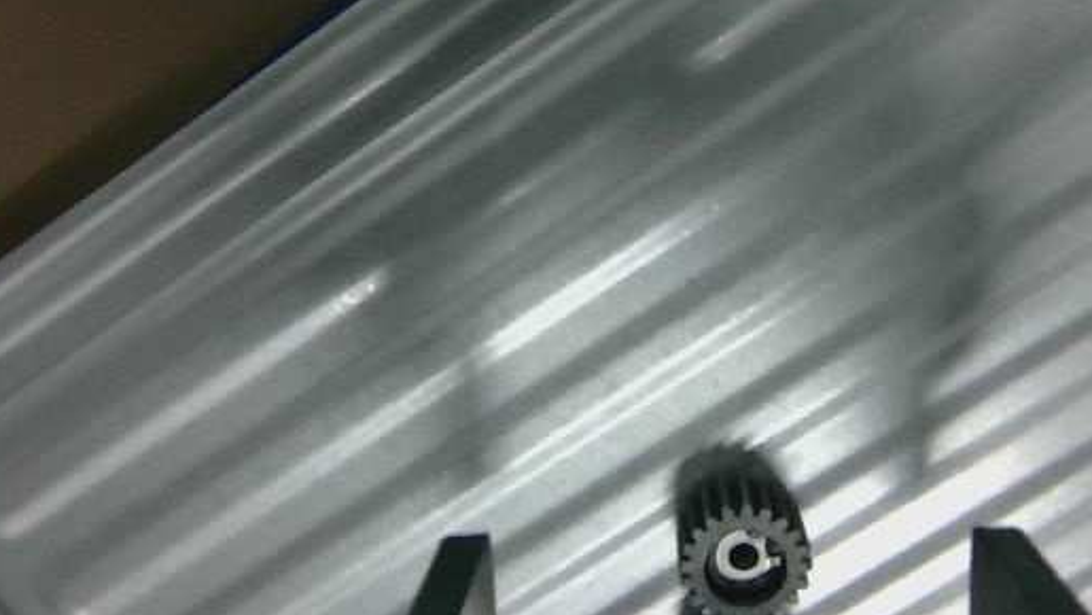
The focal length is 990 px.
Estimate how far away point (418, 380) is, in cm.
16.3
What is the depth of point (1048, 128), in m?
0.16
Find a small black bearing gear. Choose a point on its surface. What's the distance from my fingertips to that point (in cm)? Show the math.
Where the fingertips would meet: at (727, 571), depth ≈ 16.0 cm
Small black bearing gear: at (743, 535), depth ≈ 16.1 cm
Ahead = object depth - fingertip depth = 16.1 - 16.0 = 0.1 cm
Right of the fingertips ≈ 0.3 cm
Down from the fingertips ≈ -0.6 cm
Straight-line distance = √(ahead² + right² + down²) = √(0.1² + 0.3² + (-0.6)²) = 0.7 cm
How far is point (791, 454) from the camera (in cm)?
16.6
